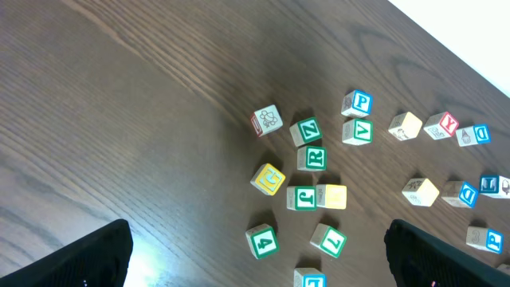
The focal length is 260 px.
The left/right displacement of the block at x=268, y=178 relative to the tool tip is 1.4 centimeters right.
In the pointing direction, the distance still to close between the jaws and the small cube at x=260, y=236 is 15.9 centimeters.
Aligning the claw with the small cube at x=260, y=236 in the tool frame takes 0.5 centimeters right and 16.4 centimeters down.
